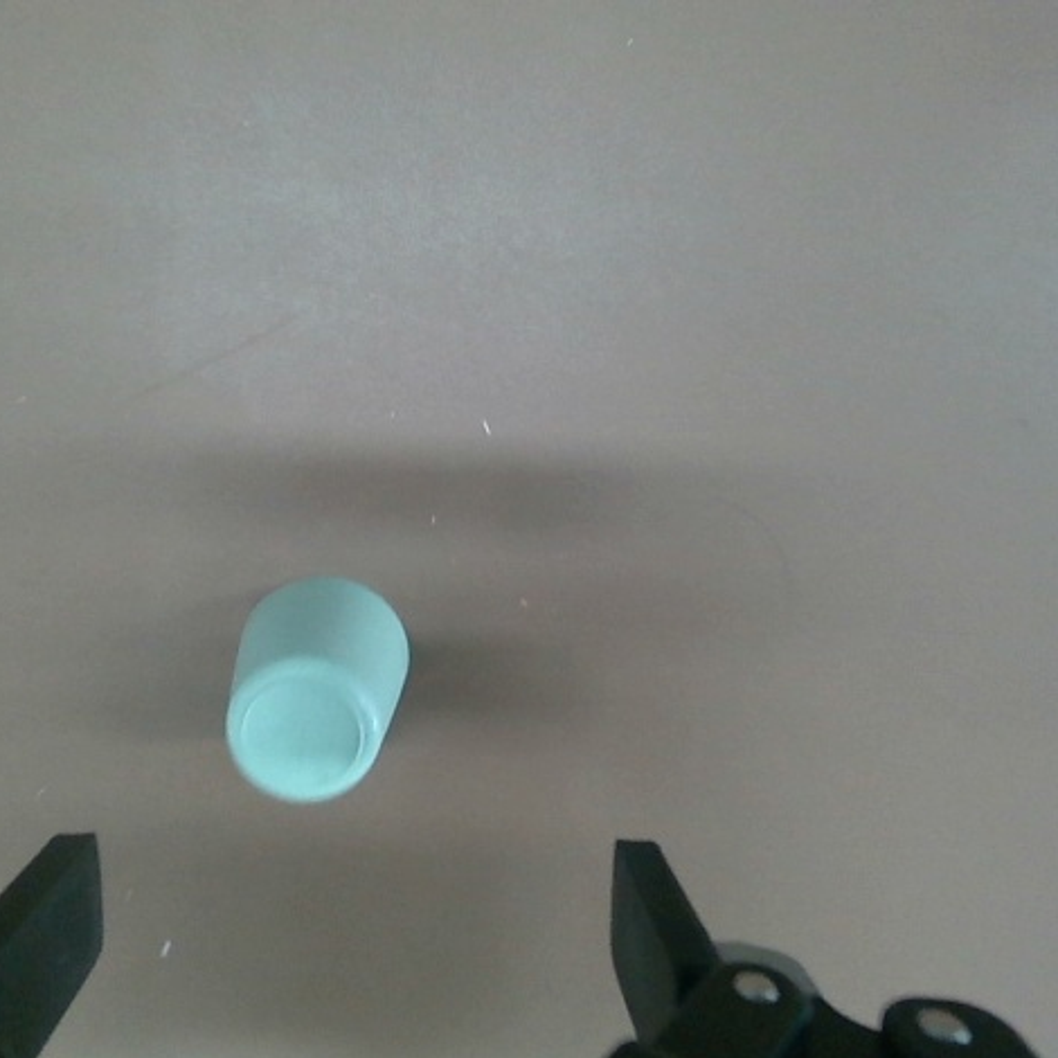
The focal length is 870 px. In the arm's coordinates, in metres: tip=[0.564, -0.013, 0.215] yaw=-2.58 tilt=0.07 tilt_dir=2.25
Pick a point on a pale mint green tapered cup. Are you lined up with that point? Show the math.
Pale mint green tapered cup: at (320, 669)
Where the gripper would land: (390, 582)
Error right in the image: about -0.024 m
Error up in the image: about -0.011 m
Image right, in the arm's axes = (cos(yaw), sin(yaw)) = (cos(-2.58), sin(-2.58)) = (-0.846, -0.533)
Image up, in the arm's axes = (-sin(yaw), cos(yaw)) = (0.533, -0.846)
Move = error right * image right + error up * image up = -0.024 * (-0.846, -0.533) + (-0.011) * (0.533, -0.846) = (0.014, 0.022) m
Target = tip + move = (0.564, -0.013) + (0.014, 0.022) = (0.578, 0.009) m
Distance to move = sqrt(0.014^2 + 0.022^2) = 0.026 m
Lined up (within 0.02 m)? 0.026 >= 0.02, so no
